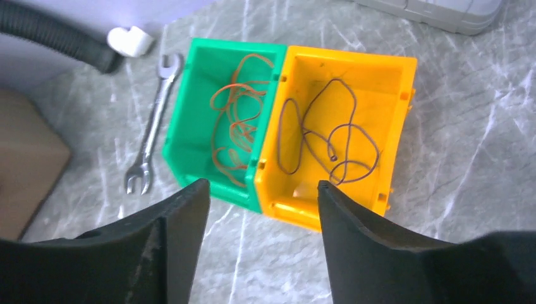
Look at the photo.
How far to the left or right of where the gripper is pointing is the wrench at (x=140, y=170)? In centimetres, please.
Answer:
19.7 centimetres left, approximately.
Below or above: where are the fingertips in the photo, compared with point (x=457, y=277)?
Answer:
The fingertips appear above point (x=457, y=277) in the photo.
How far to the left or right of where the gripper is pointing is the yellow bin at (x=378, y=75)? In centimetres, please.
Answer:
10.7 centimetres right, approximately.
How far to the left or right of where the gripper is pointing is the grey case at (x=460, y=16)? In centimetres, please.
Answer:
18.7 centimetres right, approximately.
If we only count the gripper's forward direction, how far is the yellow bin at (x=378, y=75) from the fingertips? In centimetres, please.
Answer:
14.3 centimetres in the pointing direction.
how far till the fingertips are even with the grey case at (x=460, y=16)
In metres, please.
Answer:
Close to 0.188 metres.
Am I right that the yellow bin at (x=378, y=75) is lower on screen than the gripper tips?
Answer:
No.
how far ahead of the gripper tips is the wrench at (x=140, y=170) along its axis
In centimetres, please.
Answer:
16.3 centimetres.
